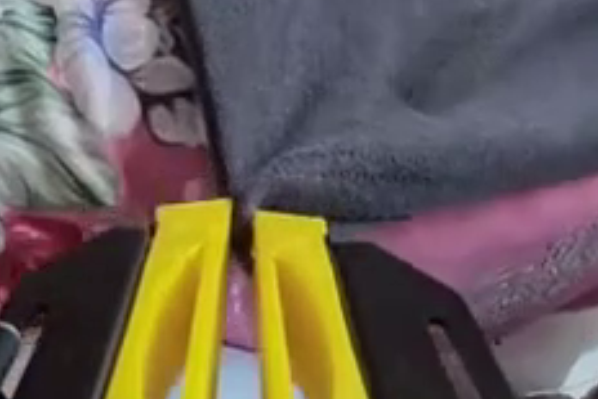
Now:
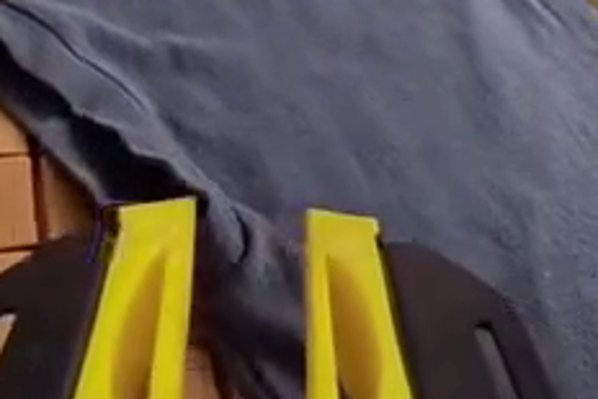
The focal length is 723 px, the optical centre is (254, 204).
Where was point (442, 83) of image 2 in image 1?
out of view
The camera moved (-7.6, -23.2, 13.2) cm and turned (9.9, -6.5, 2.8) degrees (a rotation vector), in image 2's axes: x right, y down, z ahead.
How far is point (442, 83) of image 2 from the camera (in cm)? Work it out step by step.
Same point in image 1: out of view, so can't triangulate
Depth by eye ≈ 29.7 cm
